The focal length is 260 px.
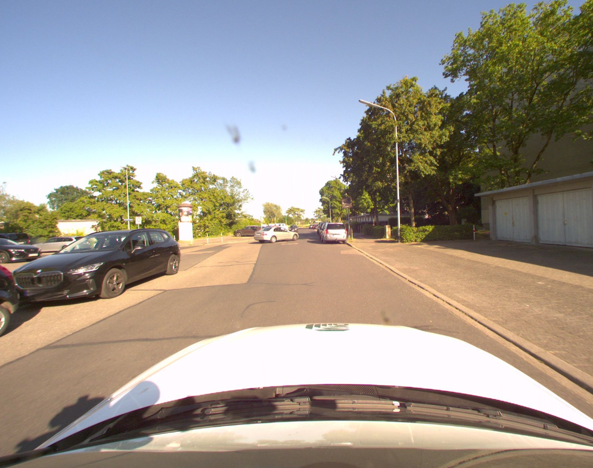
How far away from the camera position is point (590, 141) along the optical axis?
1782cm

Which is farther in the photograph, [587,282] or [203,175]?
[203,175]

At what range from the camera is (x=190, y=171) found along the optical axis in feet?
125

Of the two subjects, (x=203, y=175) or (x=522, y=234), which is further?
(x=203, y=175)

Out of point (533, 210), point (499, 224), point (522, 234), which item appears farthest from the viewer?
point (499, 224)

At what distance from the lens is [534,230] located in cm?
1139

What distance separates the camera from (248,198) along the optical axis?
4780cm

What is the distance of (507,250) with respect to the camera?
30.8 ft

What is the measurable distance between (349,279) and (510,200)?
40.5 ft

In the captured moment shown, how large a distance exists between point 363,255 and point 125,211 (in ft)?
104

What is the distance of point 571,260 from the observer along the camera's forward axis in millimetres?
6921

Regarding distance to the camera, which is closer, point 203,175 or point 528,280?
point 528,280

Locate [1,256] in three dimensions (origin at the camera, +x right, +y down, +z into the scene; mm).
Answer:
(-4658, 348, 4746)

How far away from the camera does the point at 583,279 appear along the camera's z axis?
4.99 meters

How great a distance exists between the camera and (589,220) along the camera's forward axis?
8986mm

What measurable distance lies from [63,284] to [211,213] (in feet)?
115

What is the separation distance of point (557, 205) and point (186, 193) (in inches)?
1525

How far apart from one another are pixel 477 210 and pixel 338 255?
140 feet

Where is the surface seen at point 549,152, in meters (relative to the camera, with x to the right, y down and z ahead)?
(21.48, -6.83, 20.03)

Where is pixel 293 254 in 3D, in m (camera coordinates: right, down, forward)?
(-0.07, 0.92, 12.08)

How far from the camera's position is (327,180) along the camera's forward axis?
75.3m

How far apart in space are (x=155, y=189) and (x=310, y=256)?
31343mm

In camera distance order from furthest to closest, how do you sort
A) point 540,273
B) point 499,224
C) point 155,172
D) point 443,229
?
point 155,172, point 443,229, point 499,224, point 540,273
